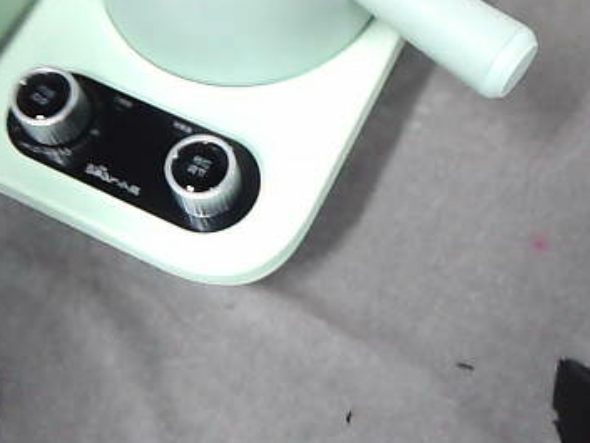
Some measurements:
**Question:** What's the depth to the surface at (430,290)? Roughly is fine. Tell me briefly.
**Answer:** Looks like 39 centimetres.

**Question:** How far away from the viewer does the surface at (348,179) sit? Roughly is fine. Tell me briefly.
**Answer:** I'd estimate 41 centimetres.

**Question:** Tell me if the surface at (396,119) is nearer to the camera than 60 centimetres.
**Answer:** yep

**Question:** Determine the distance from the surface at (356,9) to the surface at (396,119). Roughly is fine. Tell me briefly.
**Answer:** Straight line: 9 centimetres.

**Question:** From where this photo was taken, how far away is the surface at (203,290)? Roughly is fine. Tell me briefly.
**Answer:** 39 centimetres or so.

